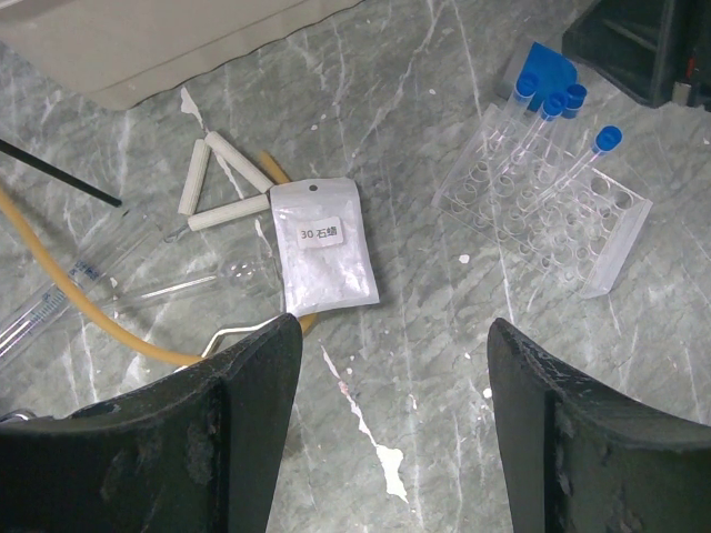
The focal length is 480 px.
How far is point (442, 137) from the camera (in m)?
0.36
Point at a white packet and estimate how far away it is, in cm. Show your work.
Position in the image: (314, 204)
Edge pixels: (279, 251), (365, 237)
Size in pixels = √((365 − 279)² + (251 − 237)²) = 87 px
Real size ≈ 5.7 cm
Depth = focal length × real size / size in pixels = 480 × 5.7 / 87 = 31.4 cm
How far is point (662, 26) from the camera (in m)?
0.18
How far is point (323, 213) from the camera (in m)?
0.33
